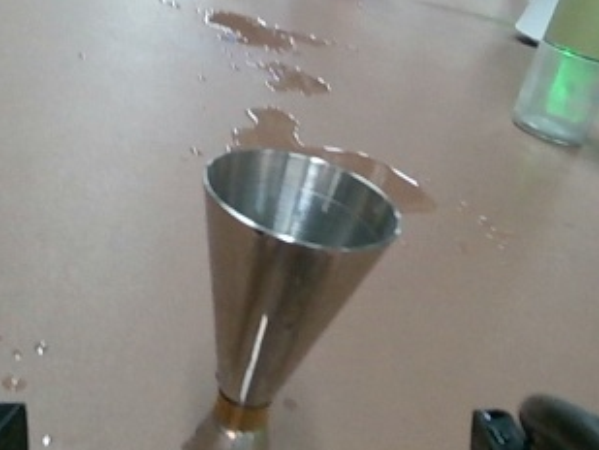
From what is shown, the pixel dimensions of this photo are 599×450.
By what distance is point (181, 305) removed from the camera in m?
0.33

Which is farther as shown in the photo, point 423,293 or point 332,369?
point 423,293

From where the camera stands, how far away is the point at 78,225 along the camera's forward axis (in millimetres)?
361

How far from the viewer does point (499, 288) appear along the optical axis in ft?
1.37

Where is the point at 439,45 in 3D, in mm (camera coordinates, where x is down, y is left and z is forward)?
(-233, -181, 959)

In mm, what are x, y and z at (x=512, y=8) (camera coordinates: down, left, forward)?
(-425, -419, 1447)

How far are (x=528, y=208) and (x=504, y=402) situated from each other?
23.6cm

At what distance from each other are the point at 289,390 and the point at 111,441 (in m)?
0.07

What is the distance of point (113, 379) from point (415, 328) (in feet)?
0.48

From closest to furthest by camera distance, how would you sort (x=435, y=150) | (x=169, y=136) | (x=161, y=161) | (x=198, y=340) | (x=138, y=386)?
(x=138, y=386) → (x=198, y=340) → (x=161, y=161) → (x=169, y=136) → (x=435, y=150)

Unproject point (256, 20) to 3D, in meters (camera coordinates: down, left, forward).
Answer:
(-0.228, 0.048, 0.821)

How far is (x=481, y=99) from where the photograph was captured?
770mm

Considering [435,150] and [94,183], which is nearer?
[94,183]

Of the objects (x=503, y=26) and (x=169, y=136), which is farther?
(x=503, y=26)

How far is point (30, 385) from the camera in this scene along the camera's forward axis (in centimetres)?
26.5

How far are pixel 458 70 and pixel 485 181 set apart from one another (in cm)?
33.6

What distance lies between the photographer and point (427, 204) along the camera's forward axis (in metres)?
0.49

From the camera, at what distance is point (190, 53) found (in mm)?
649

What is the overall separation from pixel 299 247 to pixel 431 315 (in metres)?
0.23

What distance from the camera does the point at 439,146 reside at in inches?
23.72

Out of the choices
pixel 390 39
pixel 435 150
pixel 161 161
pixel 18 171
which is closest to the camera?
pixel 18 171

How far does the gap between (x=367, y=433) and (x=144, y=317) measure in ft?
0.33

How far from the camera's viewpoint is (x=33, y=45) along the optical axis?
0.56m
